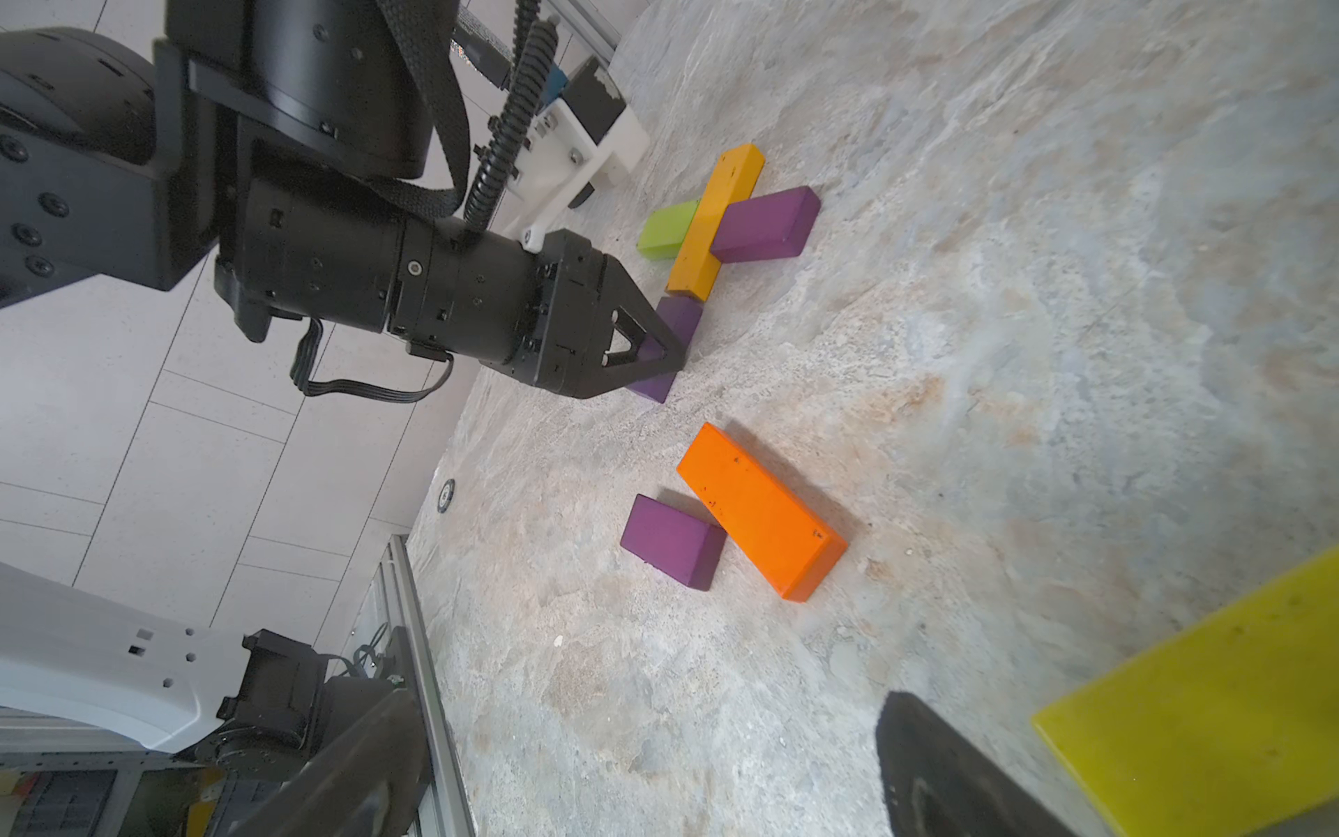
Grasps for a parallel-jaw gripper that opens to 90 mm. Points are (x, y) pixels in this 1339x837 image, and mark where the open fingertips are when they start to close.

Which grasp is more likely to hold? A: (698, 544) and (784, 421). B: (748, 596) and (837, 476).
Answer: B

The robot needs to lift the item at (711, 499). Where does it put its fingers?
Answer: [[747, 622], [794, 420]]

